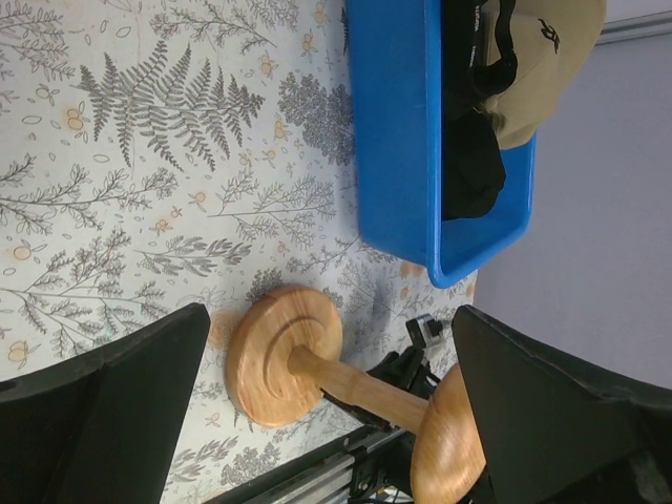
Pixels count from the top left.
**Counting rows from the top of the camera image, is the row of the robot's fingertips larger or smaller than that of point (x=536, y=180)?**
larger

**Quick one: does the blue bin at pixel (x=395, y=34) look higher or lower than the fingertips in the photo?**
higher

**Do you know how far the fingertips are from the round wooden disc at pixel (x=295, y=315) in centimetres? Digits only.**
28.9

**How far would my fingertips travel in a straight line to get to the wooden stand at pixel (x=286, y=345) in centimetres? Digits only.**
28.9

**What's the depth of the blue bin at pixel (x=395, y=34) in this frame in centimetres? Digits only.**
40.3

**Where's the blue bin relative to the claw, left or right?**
right

